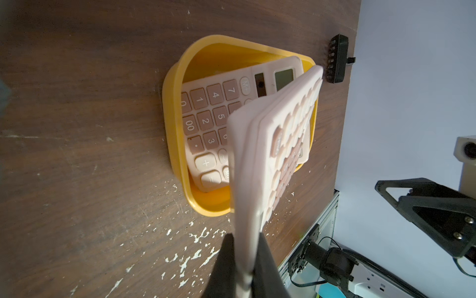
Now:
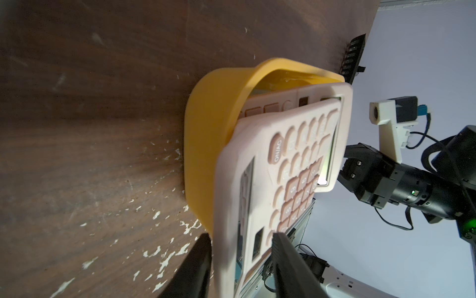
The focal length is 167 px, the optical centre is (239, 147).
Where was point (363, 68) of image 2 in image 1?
[353, 59]
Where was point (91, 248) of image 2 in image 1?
[129, 259]
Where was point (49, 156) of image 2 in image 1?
[96, 209]
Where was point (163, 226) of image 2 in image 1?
[176, 239]
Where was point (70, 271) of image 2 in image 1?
[119, 274]
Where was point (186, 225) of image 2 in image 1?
[194, 236]
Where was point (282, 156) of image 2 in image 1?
moved
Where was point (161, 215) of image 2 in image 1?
[172, 231]
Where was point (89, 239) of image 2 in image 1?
[127, 253]
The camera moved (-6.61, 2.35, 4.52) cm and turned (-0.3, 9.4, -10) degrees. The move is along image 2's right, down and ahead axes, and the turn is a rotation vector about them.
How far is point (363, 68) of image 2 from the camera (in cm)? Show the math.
Same point in image 1: (353, 59)
Lens distortion: small, but non-square pixels can throw off triangulation
Depth by eye ≈ 44.0 cm
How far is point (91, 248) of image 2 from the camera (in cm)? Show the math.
Same point in image 1: (129, 259)
Lens distortion: small, but non-square pixels can throw off triangulation
Depth by eye ≈ 12.1 cm
